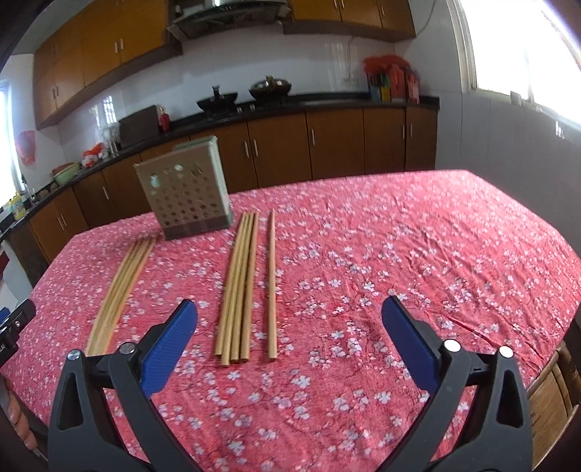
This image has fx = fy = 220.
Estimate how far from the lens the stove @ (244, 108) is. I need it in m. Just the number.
1.374
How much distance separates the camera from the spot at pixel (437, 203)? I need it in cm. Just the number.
35.8
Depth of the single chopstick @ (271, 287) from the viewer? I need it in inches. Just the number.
9.3
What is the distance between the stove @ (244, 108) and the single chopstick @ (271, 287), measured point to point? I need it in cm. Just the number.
151.4
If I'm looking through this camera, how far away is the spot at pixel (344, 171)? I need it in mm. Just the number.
1550
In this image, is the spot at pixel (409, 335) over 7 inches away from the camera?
No.
